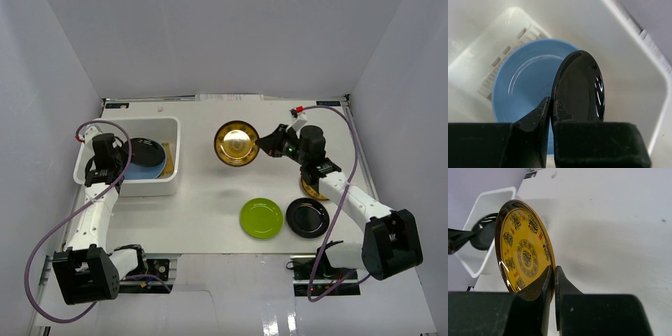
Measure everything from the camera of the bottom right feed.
3D dist the dark gold-patterned plate near (x=523, y=248) to the point at (x=623, y=215) (millimetres): 266
the point at (x=661, y=200) depth (millimetres): 293
the dark gold-patterned plate near (x=523, y=248) depth value (millimetres): 197
the point at (x=543, y=202) camera range (millimetres): 567
the point at (x=643, y=264) observed depth (millimetres): 277
the point at (x=642, y=292) camera range (millimetres): 263
Euclidean distance the point at (x=491, y=256) to the point at (x=546, y=195) (millimetres): 351
closest to lens, the point at (x=623, y=215) or the point at (x=546, y=195): point at (x=623, y=215)
